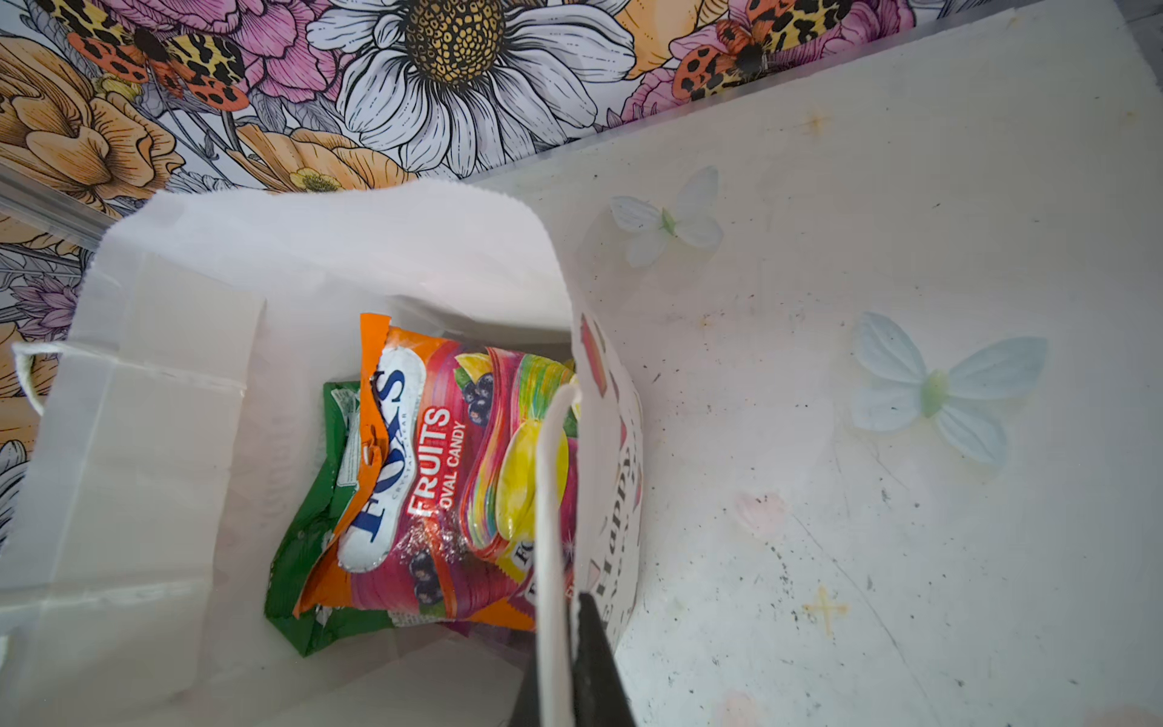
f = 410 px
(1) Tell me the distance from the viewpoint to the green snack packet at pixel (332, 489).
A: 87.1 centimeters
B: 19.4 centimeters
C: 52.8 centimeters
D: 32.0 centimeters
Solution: B
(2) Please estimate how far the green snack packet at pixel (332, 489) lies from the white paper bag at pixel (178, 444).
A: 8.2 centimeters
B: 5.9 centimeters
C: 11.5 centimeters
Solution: B
